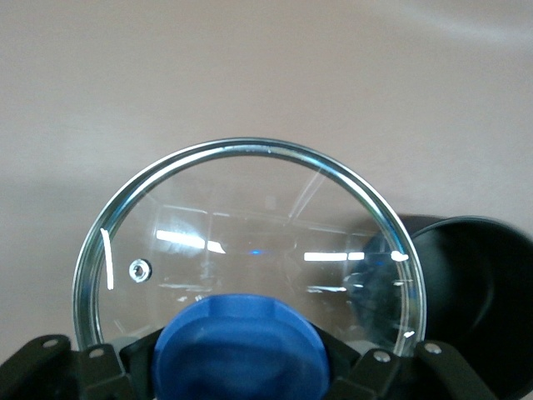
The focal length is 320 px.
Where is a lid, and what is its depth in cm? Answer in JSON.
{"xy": [265, 217], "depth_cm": 34.2}
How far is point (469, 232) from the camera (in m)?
0.319
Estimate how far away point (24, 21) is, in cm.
34.6
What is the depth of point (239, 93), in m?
0.349
